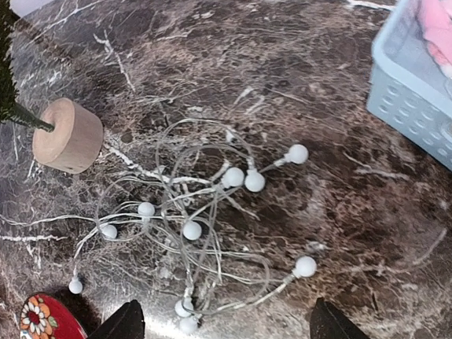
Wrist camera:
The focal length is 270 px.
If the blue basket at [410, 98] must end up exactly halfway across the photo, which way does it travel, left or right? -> Left.
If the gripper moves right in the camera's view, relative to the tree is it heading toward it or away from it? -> Away from it.
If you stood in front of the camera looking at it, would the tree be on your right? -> Yes.
